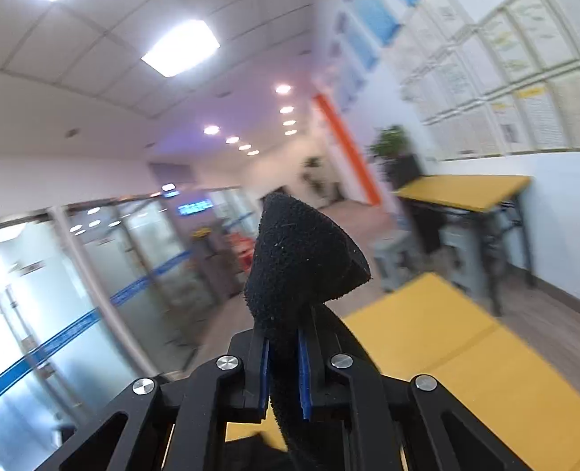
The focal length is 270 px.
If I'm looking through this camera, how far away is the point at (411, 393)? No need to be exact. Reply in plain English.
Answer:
From the lens, the point at (411, 393) is about 6 cm away.
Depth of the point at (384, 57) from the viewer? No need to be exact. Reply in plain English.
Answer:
From the look of it, the point at (384, 57) is 201 cm from the camera.
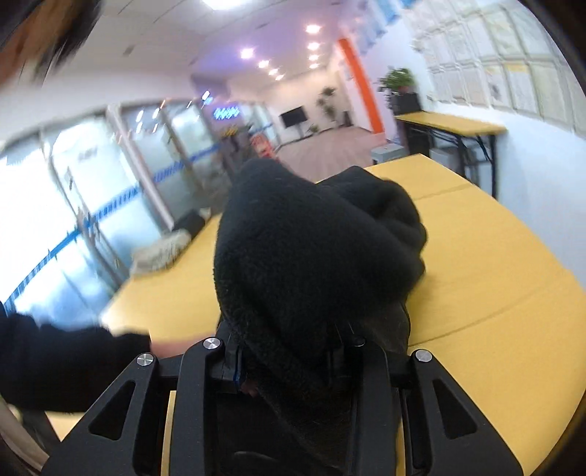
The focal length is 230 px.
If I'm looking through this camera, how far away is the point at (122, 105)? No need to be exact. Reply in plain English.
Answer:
From the lens, the point at (122, 105) is about 223 cm away.
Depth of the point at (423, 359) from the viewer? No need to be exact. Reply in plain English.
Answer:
From the look of it, the point at (423, 359) is 6 cm from the camera.
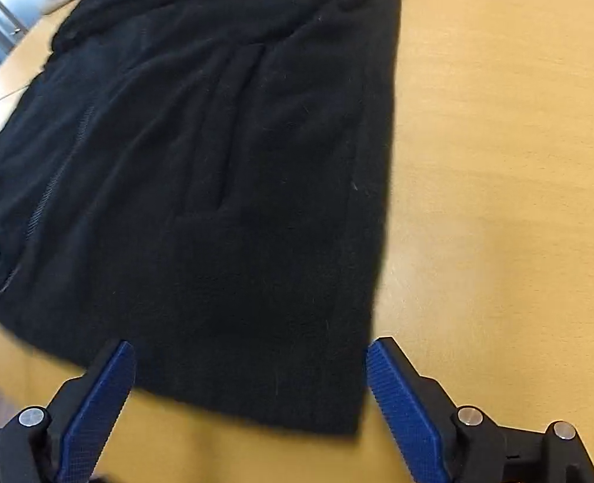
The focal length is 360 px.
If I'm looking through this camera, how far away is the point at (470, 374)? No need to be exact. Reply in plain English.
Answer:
From the lens, the point at (470, 374) is about 11 cm away.
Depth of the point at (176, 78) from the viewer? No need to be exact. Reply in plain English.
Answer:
From the look of it, the point at (176, 78) is 23 cm from the camera.
